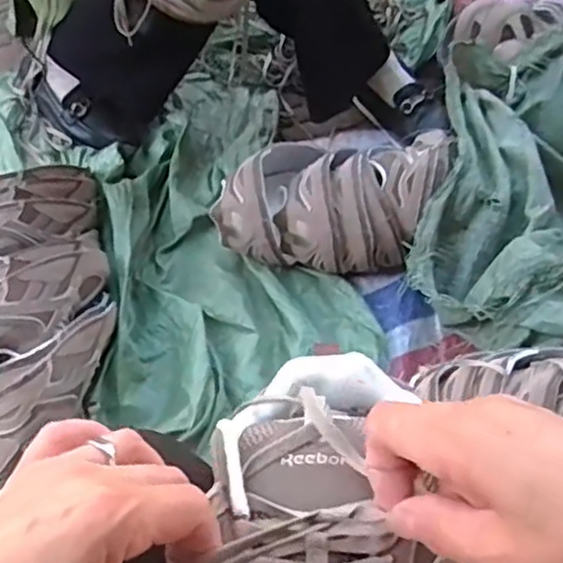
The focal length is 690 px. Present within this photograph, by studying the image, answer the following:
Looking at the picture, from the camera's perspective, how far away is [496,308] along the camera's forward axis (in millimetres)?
930

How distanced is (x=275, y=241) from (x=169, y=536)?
747mm

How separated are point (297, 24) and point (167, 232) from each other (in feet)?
1.249

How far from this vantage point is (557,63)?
46.18 inches

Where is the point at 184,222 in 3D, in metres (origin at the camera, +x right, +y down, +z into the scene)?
(-0.149, -0.089, 1.055)

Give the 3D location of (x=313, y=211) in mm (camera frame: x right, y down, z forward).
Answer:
(45, -97, 972)

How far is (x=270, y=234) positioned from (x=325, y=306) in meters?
0.139

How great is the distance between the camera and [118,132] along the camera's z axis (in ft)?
3.819

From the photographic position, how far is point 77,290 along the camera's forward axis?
2.890 feet

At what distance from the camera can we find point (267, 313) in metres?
0.983

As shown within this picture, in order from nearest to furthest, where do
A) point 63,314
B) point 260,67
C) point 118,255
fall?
1. point 63,314
2. point 118,255
3. point 260,67

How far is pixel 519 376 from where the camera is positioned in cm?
71.5

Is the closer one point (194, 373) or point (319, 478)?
point (319, 478)

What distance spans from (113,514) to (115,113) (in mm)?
1010

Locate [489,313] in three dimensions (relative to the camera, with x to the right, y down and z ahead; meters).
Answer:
(0.281, 0.044, 0.932)

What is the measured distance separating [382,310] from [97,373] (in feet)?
1.384

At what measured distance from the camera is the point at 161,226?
3.484ft

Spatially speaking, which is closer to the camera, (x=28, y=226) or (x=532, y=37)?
(x=28, y=226)

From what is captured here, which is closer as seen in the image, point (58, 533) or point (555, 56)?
point (58, 533)

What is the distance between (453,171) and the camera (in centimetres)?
98.4

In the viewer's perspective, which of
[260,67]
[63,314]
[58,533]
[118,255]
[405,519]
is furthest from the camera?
[260,67]

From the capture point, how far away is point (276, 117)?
122.9 centimetres

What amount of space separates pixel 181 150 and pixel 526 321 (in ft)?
1.979
